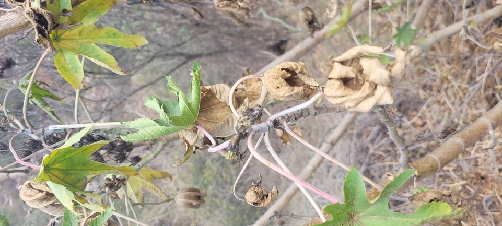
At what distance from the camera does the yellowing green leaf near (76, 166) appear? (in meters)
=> 0.456
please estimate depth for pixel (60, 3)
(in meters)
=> 0.464
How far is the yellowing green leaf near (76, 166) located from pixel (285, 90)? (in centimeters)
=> 31.4
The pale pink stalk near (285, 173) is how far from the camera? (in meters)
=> 0.325
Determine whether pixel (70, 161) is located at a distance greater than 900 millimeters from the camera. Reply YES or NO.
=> NO
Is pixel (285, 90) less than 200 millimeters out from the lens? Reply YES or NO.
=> NO
